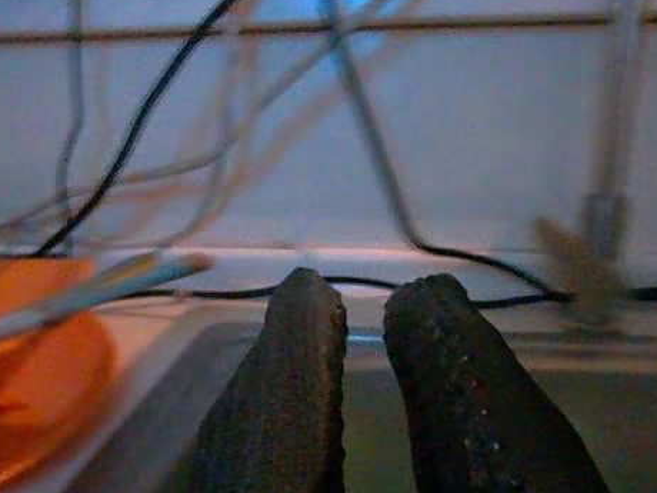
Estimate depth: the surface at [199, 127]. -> Depth: 16.2 in.
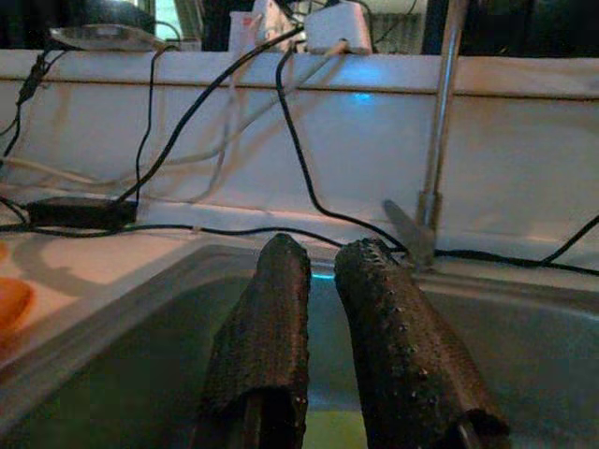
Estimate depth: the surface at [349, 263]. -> Depth: 3.6 in.
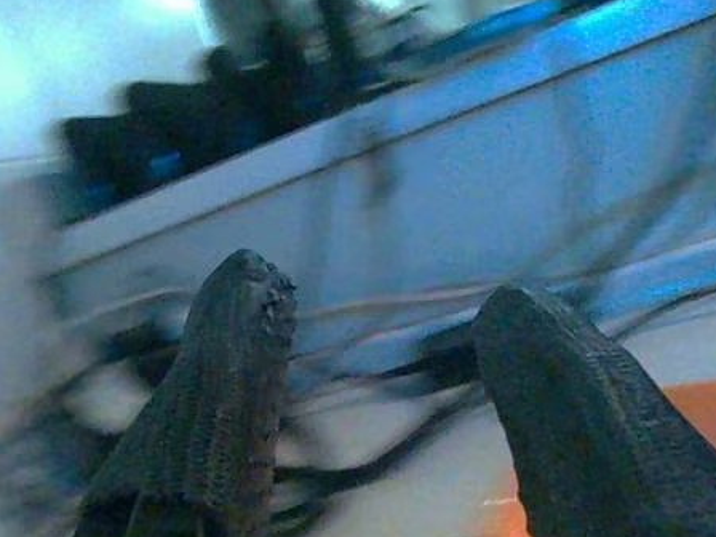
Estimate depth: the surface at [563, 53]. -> Depth: 19.4 in.
